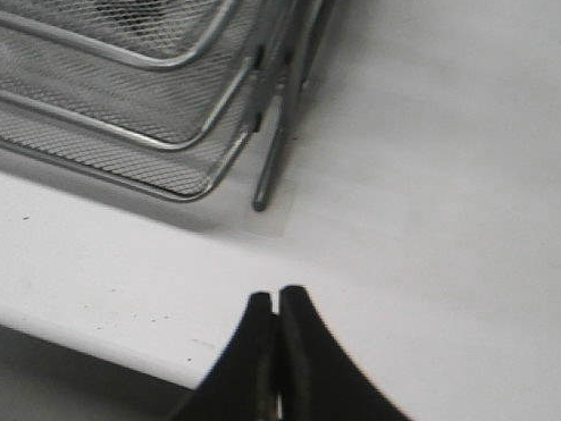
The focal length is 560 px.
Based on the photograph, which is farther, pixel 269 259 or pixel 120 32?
pixel 269 259

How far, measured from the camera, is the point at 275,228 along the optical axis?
36.7 centimetres

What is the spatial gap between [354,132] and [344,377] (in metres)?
0.326

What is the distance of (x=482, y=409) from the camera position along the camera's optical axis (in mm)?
334

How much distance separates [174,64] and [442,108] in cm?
24.4

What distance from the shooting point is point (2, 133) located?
34.7 centimetres

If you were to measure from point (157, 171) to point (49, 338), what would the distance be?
4.70 inches

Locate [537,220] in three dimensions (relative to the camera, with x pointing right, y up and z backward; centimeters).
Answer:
(16.9, -0.6, -37.4)

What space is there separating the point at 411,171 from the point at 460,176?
33mm

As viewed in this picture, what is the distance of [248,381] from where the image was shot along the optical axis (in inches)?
3.12

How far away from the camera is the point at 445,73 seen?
1.352ft

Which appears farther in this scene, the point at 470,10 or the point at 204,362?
the point at 470,10

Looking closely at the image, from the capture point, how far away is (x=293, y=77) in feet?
1.095

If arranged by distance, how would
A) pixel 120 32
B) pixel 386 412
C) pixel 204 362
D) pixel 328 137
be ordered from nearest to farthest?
pixel 386 412 < pixel 120 32 < pixel 204 362 < pixel 328 137

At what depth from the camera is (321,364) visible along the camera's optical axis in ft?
0.272

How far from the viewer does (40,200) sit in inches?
14.43

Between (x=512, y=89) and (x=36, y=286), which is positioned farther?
(x=512, y=89)

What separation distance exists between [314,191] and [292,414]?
0.297 m

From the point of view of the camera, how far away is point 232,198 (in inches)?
14.67

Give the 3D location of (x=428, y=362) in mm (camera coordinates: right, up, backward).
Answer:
(88, -90, -342)

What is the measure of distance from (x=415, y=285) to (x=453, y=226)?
49 millimetres

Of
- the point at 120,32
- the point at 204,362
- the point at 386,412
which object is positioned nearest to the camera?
the point at 386,412

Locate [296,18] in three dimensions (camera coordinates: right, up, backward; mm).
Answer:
(9, 103, -296)
